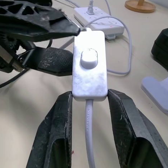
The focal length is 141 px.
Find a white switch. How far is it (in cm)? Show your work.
Pixel: (89, 70)
Edge pixels: (72, 65), (106, 65)
Size in the image = 106 - 72 = 34 px
Actual size: about 2.5 cm
Distance from the camera = focal length * actual size / size in the image = 141 * 2.5 / 34 = 10.4 cm
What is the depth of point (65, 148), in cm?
6.1
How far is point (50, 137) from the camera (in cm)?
6.0
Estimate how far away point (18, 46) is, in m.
0.159
